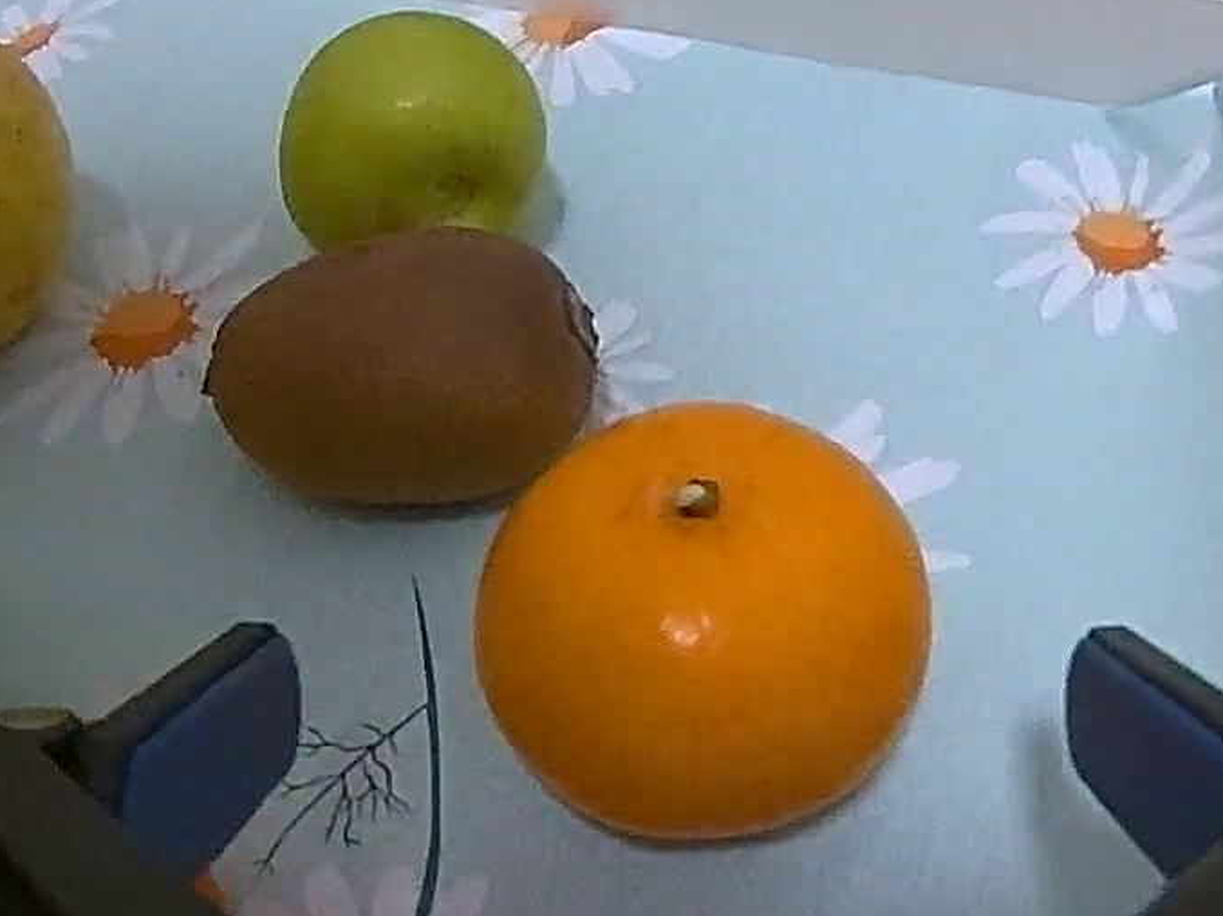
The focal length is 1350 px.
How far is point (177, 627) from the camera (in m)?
0.215
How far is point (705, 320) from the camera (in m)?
0.262
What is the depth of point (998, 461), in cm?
23.4
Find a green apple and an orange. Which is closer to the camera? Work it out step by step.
Green apple: pixel (410, 123), depth ≈ 24.3 cm
Orange: pixel (703, 613), depth ≈ 16.3 cm
Compare the depths: 16.3 < 24.3
Answer: orange
